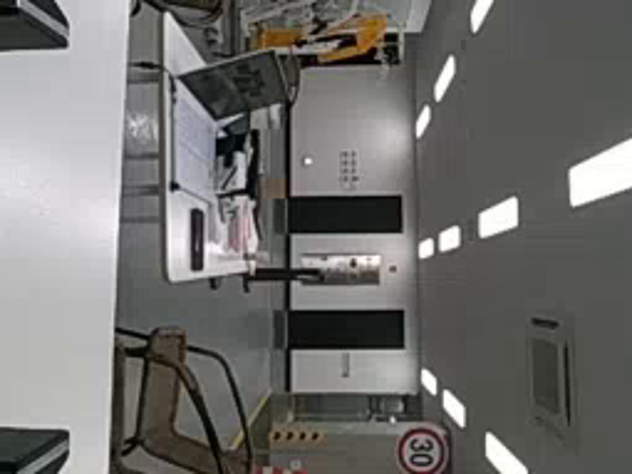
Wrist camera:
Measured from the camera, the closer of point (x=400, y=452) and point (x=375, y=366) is point (x=400, y=452).
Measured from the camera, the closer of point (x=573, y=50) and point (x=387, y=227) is point (x=573, y=50).
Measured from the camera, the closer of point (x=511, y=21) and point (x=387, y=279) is point (x=511, y=21).
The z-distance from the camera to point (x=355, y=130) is 9.7 m.
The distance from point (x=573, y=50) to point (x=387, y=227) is 6.2 m.
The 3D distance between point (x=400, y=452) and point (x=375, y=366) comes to 5.1 m.
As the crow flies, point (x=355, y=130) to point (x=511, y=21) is 4.9 m.
